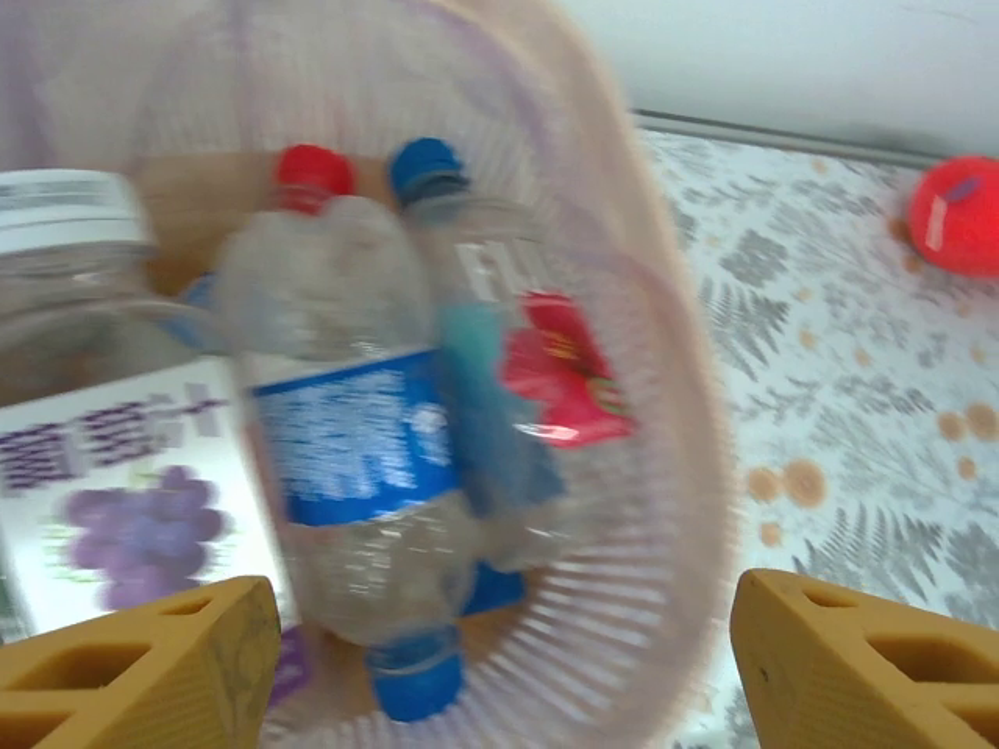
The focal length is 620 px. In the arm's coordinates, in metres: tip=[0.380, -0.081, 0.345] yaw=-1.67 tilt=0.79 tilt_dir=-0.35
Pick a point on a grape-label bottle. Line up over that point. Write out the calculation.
Grape-label bottle: pixel (117, 507)
Where the gripper would land: (431, 592)
Offset right in the image ≈ -0.076 m
Offset up in the image ≈ 0.020 m
Image right, in the arm's axes = (cos(yaw), sin(yaw)) = (cos(-1.67), sin(-1.67)) = (-0.099, -0.995)
Image up, in the arm's axes = (-sin(yaw), cos(yaw)) = (0.995, -0.099)
Move = offset right * image right + offset up * image up = -0.076 * (-0.099, -0.995) + 0.020 * (0.995, -0.099) = (0.027, 0.074) m
Goal = tip + move = (0.380, -0.081) + (0.027, 0.074) = (0.407, -0.007) m
Length of the move = sqrt(0.027^2 + 0.074^2) = 0.079 m
Lined up to begin with (within 0.02 m)? 0.079 >= 0.02, so no
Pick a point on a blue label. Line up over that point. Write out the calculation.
Blue label: pixel (351, 445)
Where the gripper would land: (431, 592)
Offset right in the image ≈ -0.025 m
Offset up in the image ≈ 0.038 m
Image right, in the arm's axes = (cos(yaw), sin(yaw)) = (cos(-1.67), sin(-1.67)) = (-0.099, -0.995)
Image up, in the arm's axes = (-sin(yaw), cos(yaw)) = (0.995, -0.099)
Move = offset right * image right + offset up * image up = -0.025 * (-0.099, -0.995) + 0.038 * (0.995, -0.099) = (0.040, 0.021) m
Goal = tip + move = (0.380, -0.081) + (0.040, 0.021) = (0.420, -0.060) m
Length of the move = sqrt(0.040^2 + 0.021^2) = 0.045 m
Lined up to begin with (within 0.02 m)? 0.045 >= 0.02, so no
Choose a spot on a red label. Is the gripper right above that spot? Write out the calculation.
Red label: pixel (539, 367)
Where the gripper would land: (431, 592)
Offset right in the image ≈ 0.028 m
Offset up in the image ≈ 0.062 m
Image right, in the arm's axes = (cos(yaw), sin(yaw)) = (cos(-1.67), sin(-1.67)) = (-0.099, -0.995)
Image up, in the arm's axes = (-sin(yaw), cos(yaw)) = (0.995, -0.099)
Move = offset right * image right + offset up * image up = 0.028 * (-0.099, -0.995) + 0.062 * (0.995, -0.099) = (0.059, -0.034) m
Goal = tip + move = (0.380, -0.081) + (0.059, -0.034) = (0.439, -0.115) m
Length of the move = sqrt(0.059^2 + (-0.034)^2) = 0.068 m
Lined up (within 0.02 m)? 0.068 >= 0.02, so no
